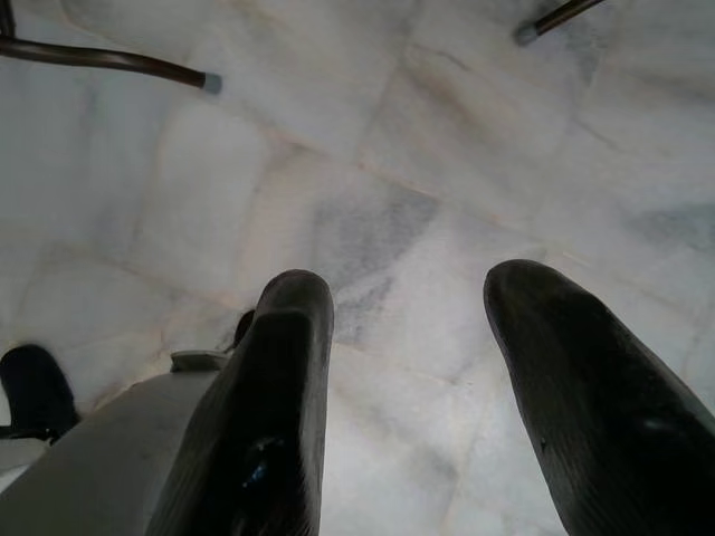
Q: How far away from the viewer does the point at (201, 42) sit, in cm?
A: Maybe 63.1 cm.
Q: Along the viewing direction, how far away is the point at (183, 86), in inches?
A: About 24.8 in.
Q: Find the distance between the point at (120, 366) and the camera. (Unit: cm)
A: Estimated at 62.3 cm.
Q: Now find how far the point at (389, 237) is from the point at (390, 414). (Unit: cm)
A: About 25.8 cm apart.
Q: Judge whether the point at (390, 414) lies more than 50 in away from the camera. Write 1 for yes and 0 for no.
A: 0
